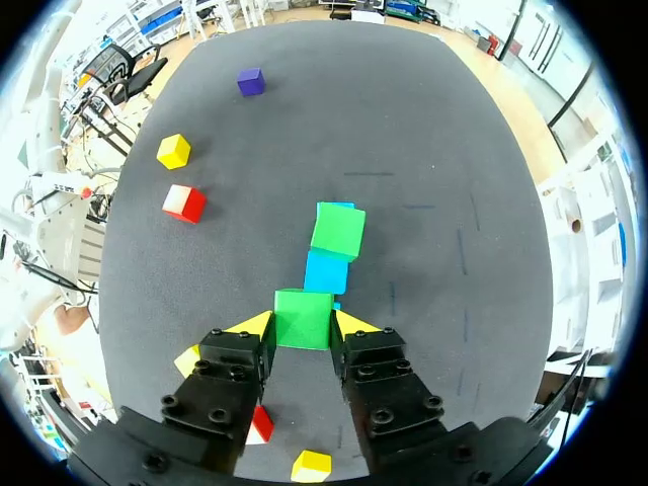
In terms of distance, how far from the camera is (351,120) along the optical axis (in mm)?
222

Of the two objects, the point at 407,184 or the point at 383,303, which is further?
the point at 407,184

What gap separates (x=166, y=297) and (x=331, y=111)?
0.283 m

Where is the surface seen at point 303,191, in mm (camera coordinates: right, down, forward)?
(-7, -42, 202)

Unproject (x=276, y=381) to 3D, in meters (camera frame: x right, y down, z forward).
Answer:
(-0.030, 0.130, 0.158)

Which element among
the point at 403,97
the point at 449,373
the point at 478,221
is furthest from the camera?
the point at 403,97

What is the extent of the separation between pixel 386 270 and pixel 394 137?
0.495ft

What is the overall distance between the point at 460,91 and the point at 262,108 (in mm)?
330

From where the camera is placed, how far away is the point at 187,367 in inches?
5.33

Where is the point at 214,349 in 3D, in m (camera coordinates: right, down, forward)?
(-0.036, 0.043, 0.066)

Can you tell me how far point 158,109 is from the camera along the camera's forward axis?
0.267 meters

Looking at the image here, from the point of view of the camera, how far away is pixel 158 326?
175 mm

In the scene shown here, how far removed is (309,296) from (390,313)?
0.336 feet

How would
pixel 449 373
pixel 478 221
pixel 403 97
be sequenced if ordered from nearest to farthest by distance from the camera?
pixel 449 373 → pixel 478 221 → pixel 403 97

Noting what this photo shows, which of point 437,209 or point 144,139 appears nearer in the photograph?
point 437,209

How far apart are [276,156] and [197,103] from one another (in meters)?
0.193

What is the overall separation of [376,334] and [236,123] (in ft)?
0.885

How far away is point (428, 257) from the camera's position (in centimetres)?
17.7

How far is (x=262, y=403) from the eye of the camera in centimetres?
15.2

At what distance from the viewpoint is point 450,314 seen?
0.162 metres

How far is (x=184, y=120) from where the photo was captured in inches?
9.72

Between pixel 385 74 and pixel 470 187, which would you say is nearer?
pixel 470 187

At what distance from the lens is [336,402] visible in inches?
5.87
